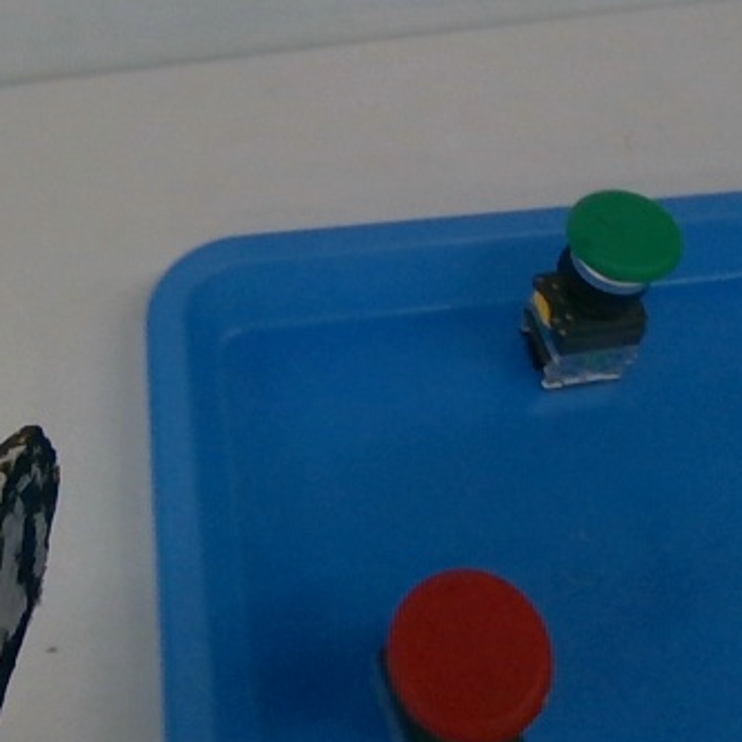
What would you say the width of the green button is, in mm? Use a full sentence. Answer: The real width of the green button is roughly 38 millimeters.
please estimate depth for the green button
(in mm) Use a full sentence. Answer: From where the picture was taken, the green button is about 292 millimeters away.
